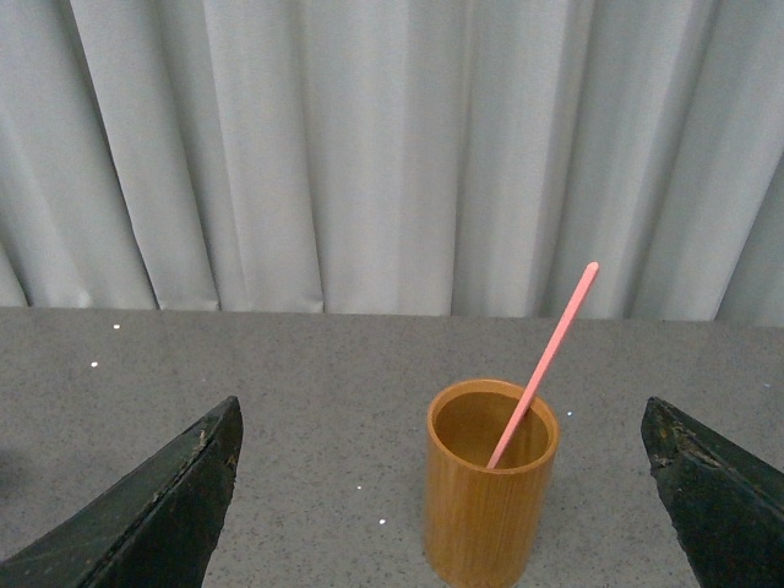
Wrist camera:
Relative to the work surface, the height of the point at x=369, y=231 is 0.11 m.
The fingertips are 0.28 m off the work surface.
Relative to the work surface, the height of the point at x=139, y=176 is 0.19 m.
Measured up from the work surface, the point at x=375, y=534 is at 0.00 m.
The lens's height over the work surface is 0.36 m.
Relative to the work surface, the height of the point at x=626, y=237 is 0.11 m.
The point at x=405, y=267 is 0.07 m above the work surface.
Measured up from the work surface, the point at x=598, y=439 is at 0.00 m.
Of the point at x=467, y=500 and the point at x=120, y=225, the point at x=467, y=500 is lower.
